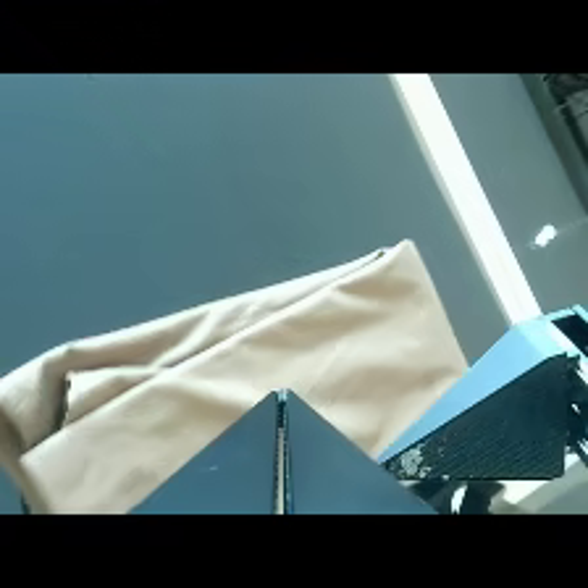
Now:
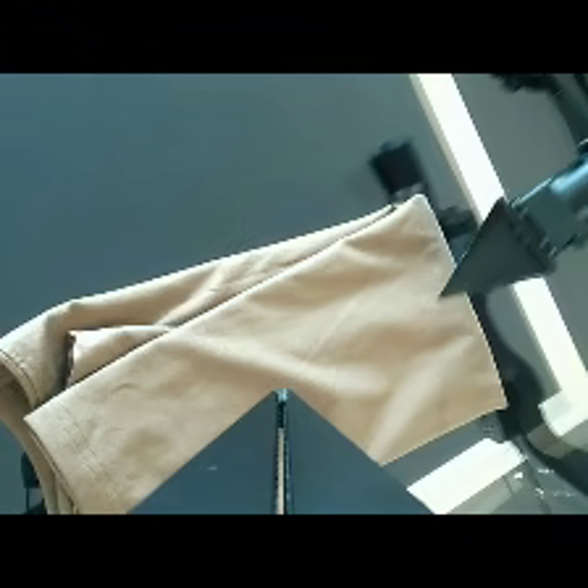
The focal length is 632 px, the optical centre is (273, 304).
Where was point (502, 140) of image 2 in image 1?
[489, 186]
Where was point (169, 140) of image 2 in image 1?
[166, 187]
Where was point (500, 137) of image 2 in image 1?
[486, 183]
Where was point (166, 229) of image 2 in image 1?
[162, 273]
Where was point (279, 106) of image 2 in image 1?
[272, 154]
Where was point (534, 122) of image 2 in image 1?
[520, 168]
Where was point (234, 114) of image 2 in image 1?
[229, 162]
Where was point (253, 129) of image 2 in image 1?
[247, 177]
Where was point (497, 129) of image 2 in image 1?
[484, 176]
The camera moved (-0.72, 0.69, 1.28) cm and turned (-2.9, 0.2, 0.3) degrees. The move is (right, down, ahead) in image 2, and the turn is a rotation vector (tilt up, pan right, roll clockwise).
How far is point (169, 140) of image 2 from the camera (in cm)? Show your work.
Same point in image 1: (166, 187)
Lens distortion: small
Without the rotation = (166, 187) rotated by (2.9, -0.2, -0.3) degrees = (162, 154)
Shift in y = 154 − 140 = 14 px
Pixels from centre = 154 − 304 = -150 px
Depth = (focal length × move down − pixels from centre × move ahead) / shift = (632 × 0.69 − (-150) × 1.28) / 14 = (436.08 − (-192)) / 14 = 628.08 / 14 = 44.9 cm
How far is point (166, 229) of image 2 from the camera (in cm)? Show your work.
Same point in image 1: (162, 273)
Lens distortion: small
Without the rotation = (162, 273) rotated by (2.9, -0.2, -0.3) degrees = (159, 241)
Shift in y = 241 − 229 = 12 px
Pixels from centre = 241 − 304 = -63 px
Depth = (focal length × move down − pixels from centre × move ahead) / shift = (632 × 0.69 − (-63) × 1.28) / 12 = (436.08 − (-80.64)) / 12 = 516.72 / 12 = 43.1 cm
